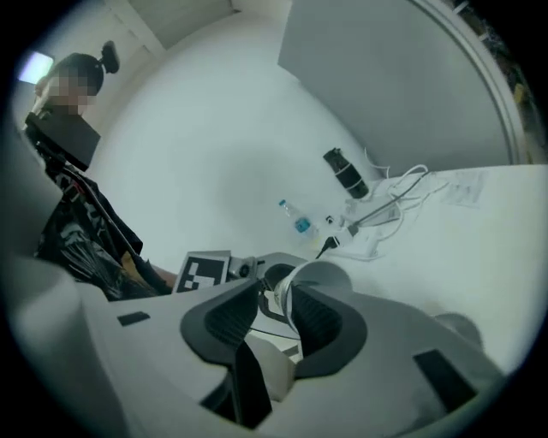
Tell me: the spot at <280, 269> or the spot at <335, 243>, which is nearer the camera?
spot at <280, 269>

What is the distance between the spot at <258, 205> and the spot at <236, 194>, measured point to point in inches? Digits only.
4.4

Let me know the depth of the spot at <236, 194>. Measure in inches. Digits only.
22.8

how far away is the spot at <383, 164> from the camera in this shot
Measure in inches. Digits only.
16.6

